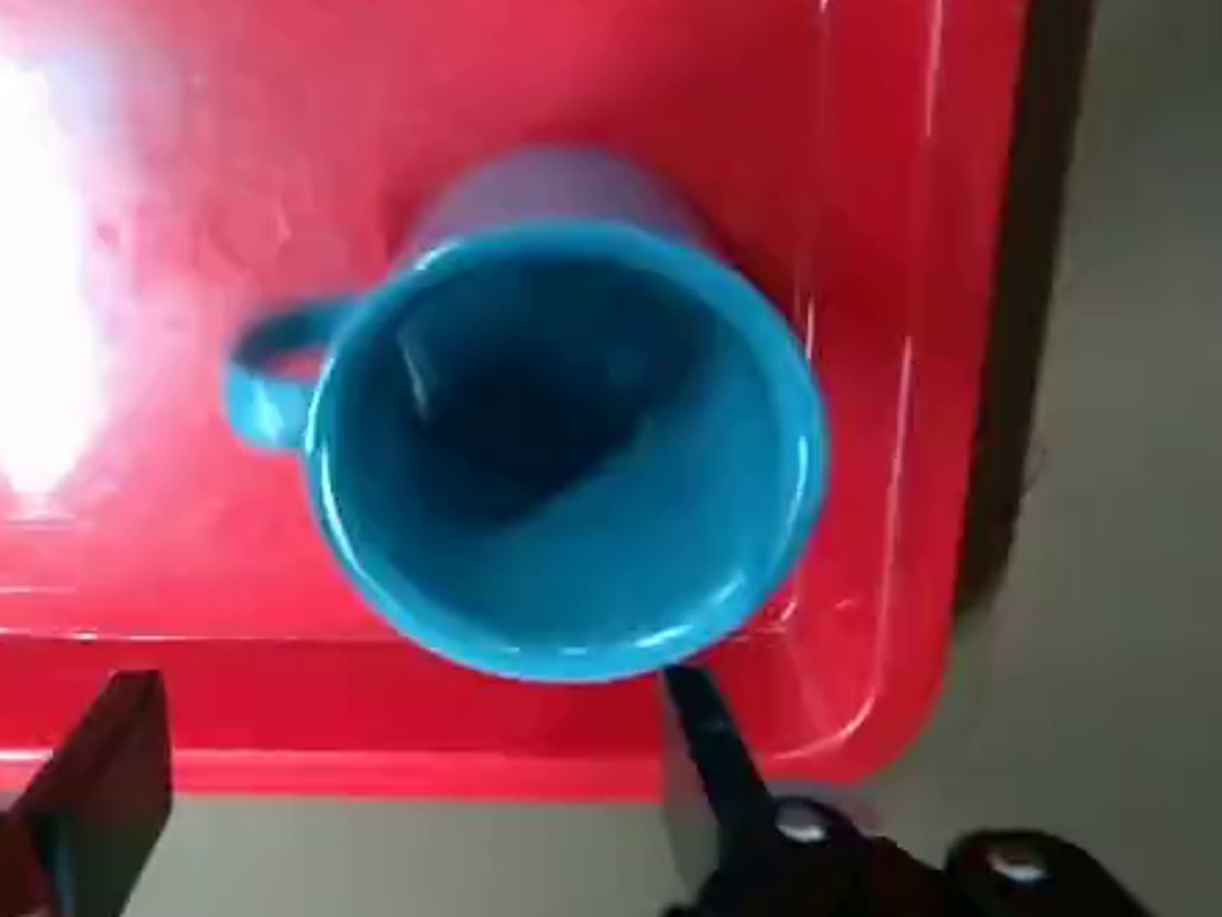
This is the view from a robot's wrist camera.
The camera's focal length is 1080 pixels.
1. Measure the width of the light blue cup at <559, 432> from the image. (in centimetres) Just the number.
7.9
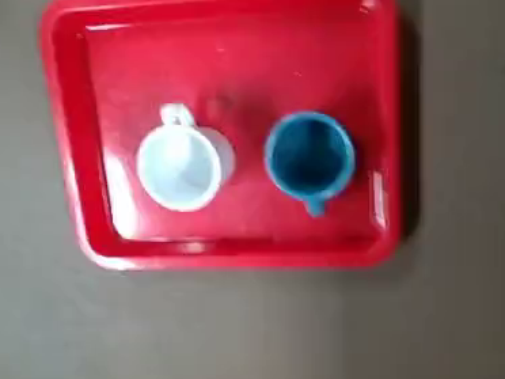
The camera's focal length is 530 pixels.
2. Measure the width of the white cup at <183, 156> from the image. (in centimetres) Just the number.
8.5
